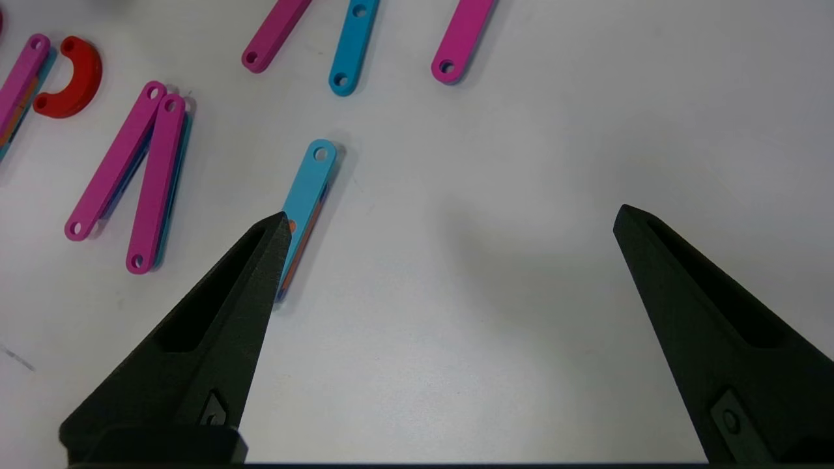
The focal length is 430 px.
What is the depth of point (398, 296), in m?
0.257
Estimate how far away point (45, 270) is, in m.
0.315
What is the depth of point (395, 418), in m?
0.246
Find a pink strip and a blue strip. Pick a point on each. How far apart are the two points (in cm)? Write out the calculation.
Pink strip: at (114, 167), depth ≈ 30.2 cm
Blue strip: at (357, 28), depth ≈ 28.3 cm
Difference in the image plane ≈ 19.9 cm
Depth difference = 30.2 − 28.3 = 1.9 cm
Total distance = √(difference in the image plane² + depth difference²) = √(19.9² + 1.9²) = 20.0 cm
